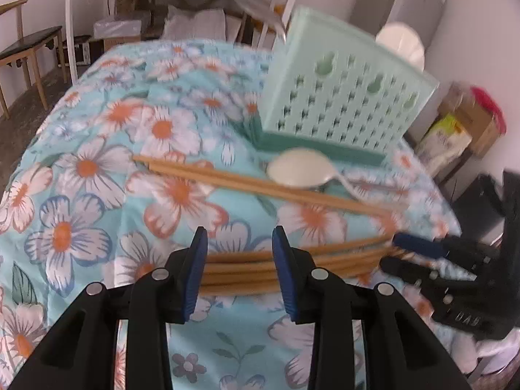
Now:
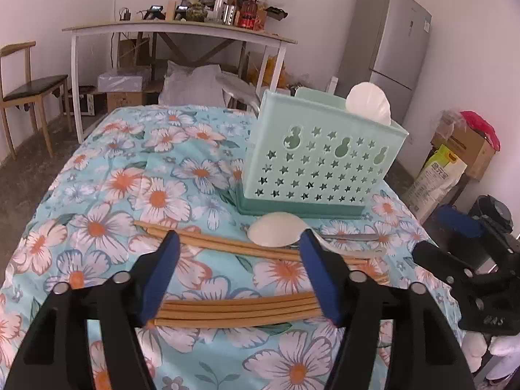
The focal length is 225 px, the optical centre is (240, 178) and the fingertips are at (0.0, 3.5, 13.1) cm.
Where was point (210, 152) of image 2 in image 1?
[221, 82]
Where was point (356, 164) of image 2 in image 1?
[385, 105]
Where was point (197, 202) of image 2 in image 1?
[208, 134]
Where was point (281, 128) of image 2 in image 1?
[314, 51]
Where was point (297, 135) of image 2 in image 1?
[330, 61]
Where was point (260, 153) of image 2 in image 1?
[286, 78]
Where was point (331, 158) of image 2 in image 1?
[362, 94]
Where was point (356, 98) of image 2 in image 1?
[387, 40]
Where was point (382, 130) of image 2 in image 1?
[414, 75]
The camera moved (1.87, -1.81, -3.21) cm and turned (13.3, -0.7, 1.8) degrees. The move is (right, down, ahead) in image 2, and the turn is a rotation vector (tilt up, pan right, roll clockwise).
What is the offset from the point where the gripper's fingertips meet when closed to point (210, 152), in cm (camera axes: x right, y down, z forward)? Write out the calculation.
Same point in image 1: (221, 82)
Lens distortion: too large to triangulate
Depth by eye ~ 31.4 cm
Right of the camera = (x - centre x) * depth / focal length = (210 - 240) * 31.4 / 225 = -4.2 cm
Down from the camera = (y - centre y) * depth / focal length = (152 - 178) * 31.4 / 225 = -3.6 cm
Offset = (right, down, depth) - fingertips = (-4.2, -3.6, 31.4) - (0.0, 3.5, 13.1) = (-4.2, -7.1, 18.3) cm
Would closing now pinch that exact spot? no
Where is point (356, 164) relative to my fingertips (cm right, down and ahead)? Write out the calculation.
Same point in image 1: (385, 105)
Lens distortion: too large to triangulate
Depth by eye ~ 22.9 cm
Right of the camera ~ 13.1 cm
Down from the camera ~ -1.6 cm
Offset = (right, down, depth) - fingertips = (13.1, -1.6, 22.9) - (0.0, 3.5, 13.1) = (13.1, -5.1, 9.8) cm
Would closing now pinch that exact spot? no
